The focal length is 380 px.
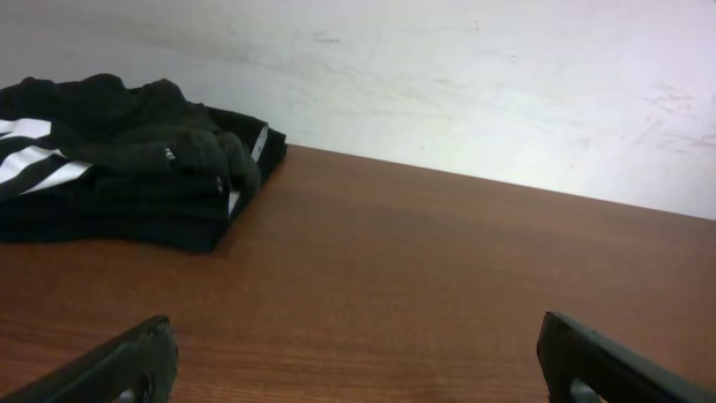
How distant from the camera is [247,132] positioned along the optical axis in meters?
0.515

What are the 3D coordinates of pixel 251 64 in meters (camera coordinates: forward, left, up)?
(0.562, 0.160, 0.206)

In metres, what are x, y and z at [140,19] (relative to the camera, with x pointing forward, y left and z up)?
(0.532, 0.311, 0.260)

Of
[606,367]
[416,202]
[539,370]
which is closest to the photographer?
[606,367]

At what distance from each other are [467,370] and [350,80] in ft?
1.419

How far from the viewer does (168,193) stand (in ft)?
1.192

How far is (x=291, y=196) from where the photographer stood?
0.480 metres

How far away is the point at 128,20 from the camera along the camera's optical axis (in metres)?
0.533

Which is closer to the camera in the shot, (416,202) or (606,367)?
(606,367)

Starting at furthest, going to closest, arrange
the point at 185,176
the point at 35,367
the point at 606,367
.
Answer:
the point at 185,176 > the point at 35,367 > the point at 606,367

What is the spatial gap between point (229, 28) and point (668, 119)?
70.3 cm

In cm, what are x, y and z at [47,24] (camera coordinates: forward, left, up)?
(53.7, 44.6, 25.4)

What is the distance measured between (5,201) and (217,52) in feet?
1.086

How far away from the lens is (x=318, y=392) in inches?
10.37

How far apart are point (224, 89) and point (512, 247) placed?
47.7 centimetres

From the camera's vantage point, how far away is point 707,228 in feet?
2.173

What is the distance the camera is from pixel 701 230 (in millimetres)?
647

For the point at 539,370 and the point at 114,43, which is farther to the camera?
the point at 114,43

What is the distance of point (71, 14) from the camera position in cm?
53.0

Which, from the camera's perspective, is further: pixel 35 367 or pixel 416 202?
pixel 416 202

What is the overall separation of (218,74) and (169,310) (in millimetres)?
395

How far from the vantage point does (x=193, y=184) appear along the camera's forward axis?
0.368 meters

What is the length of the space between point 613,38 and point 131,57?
2.348ft
